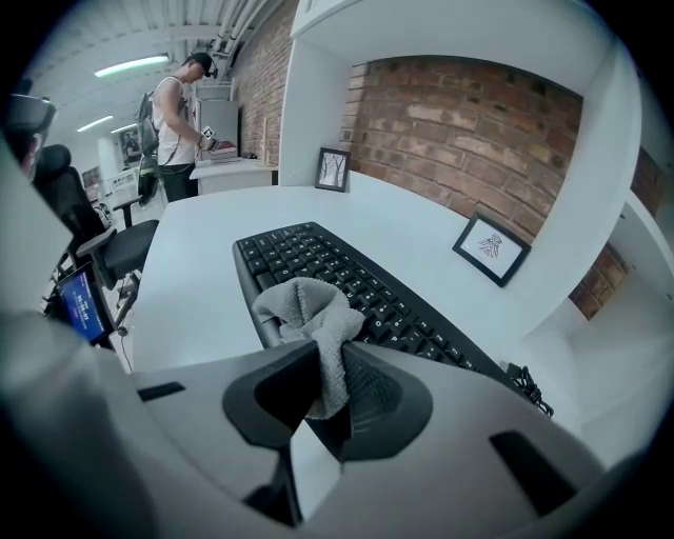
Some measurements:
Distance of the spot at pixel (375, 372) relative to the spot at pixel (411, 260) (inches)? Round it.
9 inches
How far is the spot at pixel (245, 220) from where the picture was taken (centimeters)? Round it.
28 centimeters
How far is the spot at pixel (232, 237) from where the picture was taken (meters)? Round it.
0.23 meters
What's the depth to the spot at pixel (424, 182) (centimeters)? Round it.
44 centimeters
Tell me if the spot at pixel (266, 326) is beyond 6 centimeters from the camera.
yes
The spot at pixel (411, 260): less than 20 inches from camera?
yes
